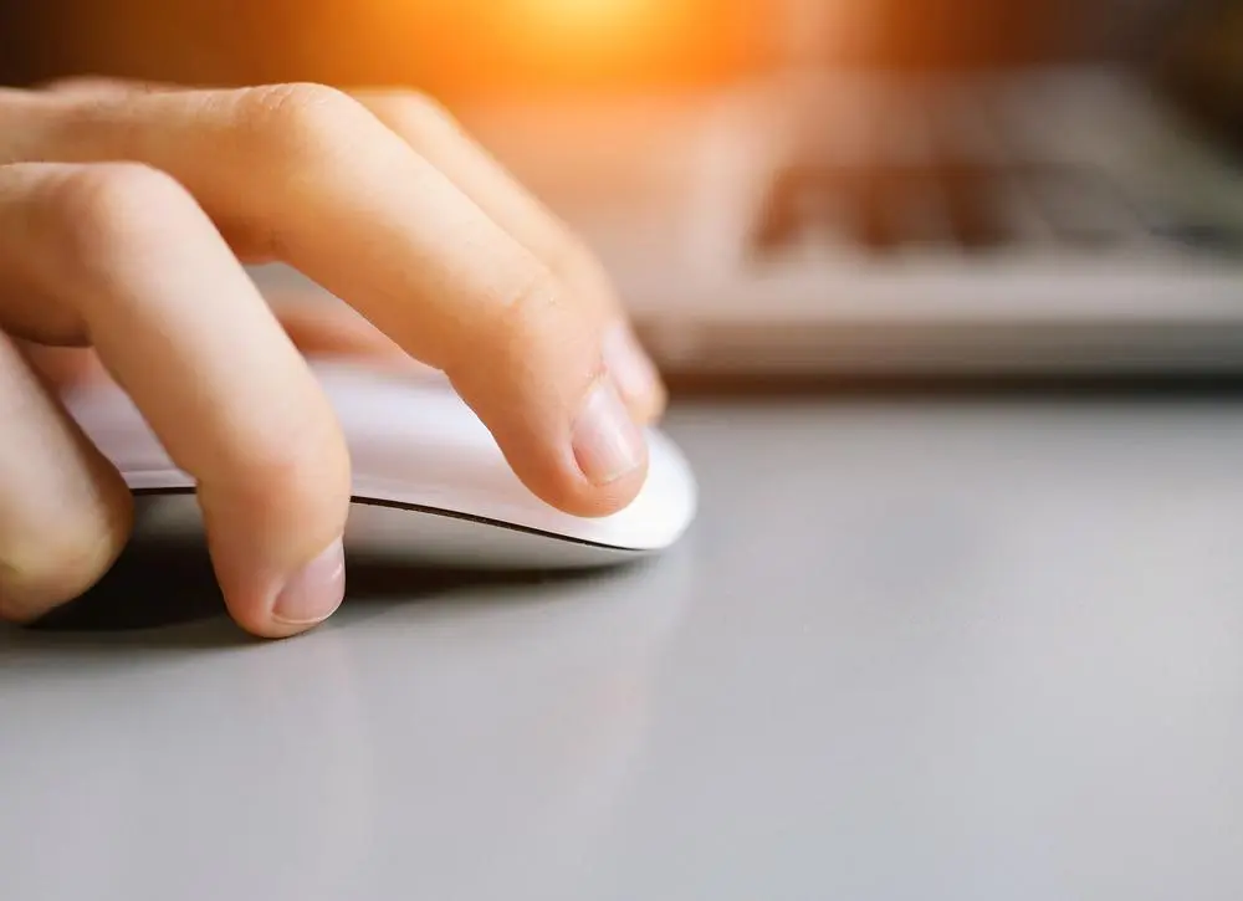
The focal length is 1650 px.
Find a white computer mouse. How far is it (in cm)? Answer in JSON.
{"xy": [413, 481], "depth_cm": 20.2}
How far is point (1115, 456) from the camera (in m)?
0.241
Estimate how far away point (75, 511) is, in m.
0.188
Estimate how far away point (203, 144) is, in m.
0.198
